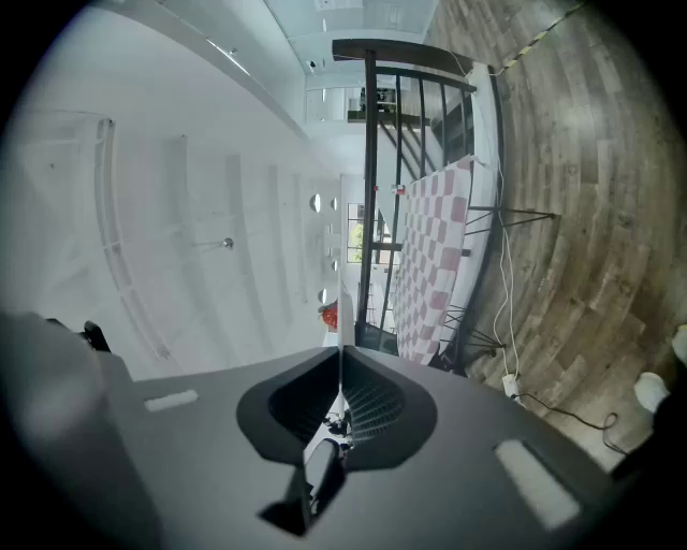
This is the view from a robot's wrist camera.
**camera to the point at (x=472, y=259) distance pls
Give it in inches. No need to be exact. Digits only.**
49

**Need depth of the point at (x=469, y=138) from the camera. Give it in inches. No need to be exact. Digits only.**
39

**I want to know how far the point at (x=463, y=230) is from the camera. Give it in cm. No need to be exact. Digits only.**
52

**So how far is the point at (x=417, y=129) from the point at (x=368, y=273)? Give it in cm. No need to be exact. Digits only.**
256

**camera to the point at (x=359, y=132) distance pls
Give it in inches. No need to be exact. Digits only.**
116

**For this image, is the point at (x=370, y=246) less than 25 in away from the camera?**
no

